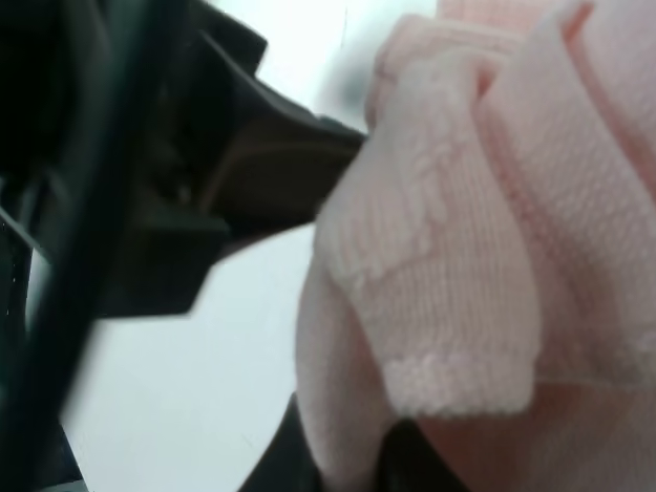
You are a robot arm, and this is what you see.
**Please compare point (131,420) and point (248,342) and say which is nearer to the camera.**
Point (248,342).

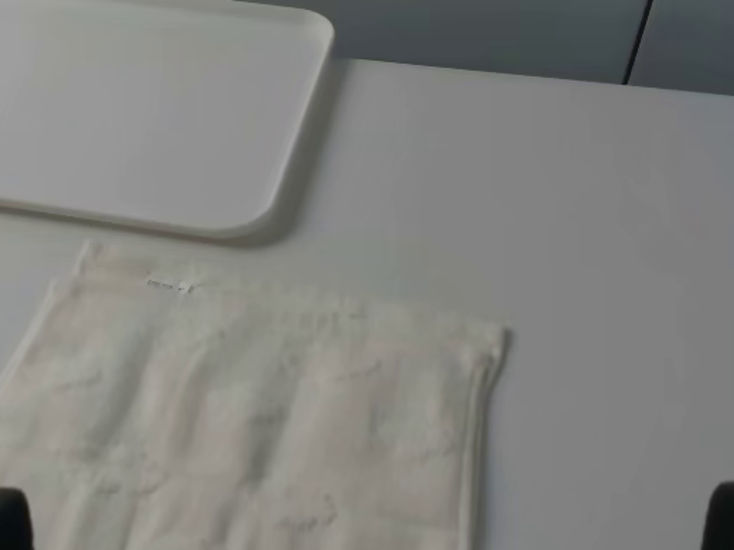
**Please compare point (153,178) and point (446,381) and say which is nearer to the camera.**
Point (446,381).

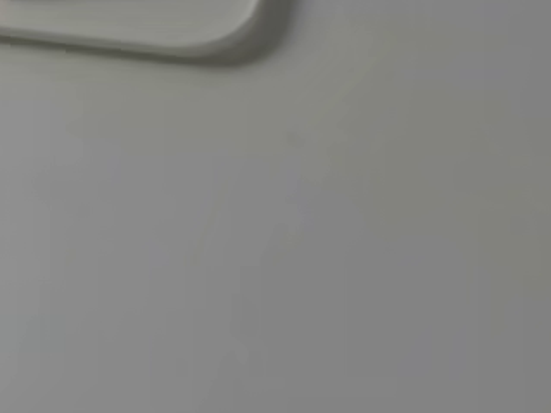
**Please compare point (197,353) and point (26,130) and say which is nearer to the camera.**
Point (197,353).

